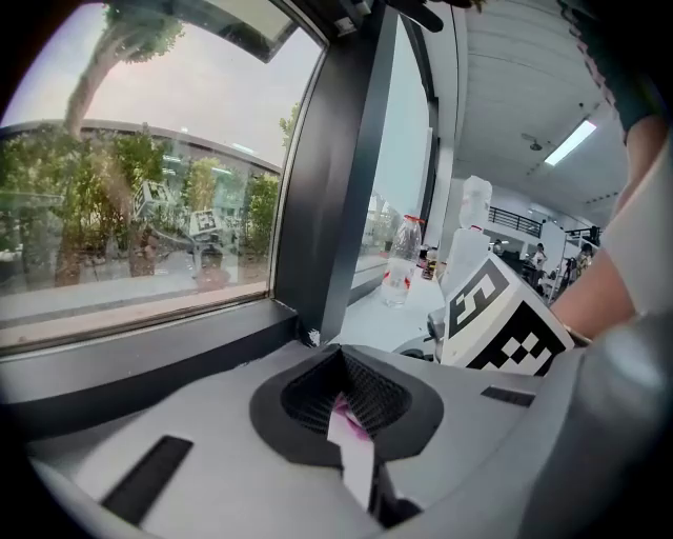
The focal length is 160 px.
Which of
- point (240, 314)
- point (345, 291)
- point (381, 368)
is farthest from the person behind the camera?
point (345, 291)

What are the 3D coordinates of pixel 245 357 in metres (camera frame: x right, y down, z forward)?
(-0.116, 0.112, 0.167)

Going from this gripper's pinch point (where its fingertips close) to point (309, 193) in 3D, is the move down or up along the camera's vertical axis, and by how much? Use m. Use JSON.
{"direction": "up", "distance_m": 0.157}

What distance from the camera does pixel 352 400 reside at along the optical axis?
0.09m

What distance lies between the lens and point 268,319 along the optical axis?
207mm

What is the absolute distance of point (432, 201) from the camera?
2168mm

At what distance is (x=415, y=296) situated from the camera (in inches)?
23.98

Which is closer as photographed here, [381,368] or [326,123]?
[381,368]

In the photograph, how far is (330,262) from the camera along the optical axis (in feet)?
0.66

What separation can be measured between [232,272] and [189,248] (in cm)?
7.3

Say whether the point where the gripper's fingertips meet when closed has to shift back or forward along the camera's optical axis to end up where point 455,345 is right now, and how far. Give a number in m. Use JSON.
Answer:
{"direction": "back", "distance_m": 0.040}

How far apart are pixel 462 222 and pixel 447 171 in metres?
1.50

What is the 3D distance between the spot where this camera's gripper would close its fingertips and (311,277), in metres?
0.12

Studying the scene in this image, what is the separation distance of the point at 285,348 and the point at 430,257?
1102 mm

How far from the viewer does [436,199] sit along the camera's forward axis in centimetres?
213.4

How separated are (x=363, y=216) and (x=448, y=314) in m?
0.17

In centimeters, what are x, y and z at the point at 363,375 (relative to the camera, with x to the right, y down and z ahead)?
(1.4, 6.0, 7.8)

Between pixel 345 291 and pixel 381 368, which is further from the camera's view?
pixel 345 291

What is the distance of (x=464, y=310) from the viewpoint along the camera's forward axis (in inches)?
3.40

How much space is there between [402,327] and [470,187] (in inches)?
57.35

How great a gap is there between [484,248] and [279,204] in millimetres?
1533

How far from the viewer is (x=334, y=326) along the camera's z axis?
0.843ft

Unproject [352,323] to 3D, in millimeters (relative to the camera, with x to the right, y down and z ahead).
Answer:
(32, 122, 335)

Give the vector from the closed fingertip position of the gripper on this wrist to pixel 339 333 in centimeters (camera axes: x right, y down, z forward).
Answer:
(-0.6, 6.8, 17.2)

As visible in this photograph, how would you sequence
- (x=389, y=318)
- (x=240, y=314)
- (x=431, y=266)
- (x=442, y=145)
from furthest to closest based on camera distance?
(x=442, y=145) > (x=431, y=266) > (x=389, y=318) > (x=240, y=314)

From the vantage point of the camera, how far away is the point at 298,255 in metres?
0.23

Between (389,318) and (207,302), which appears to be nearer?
(207,302)
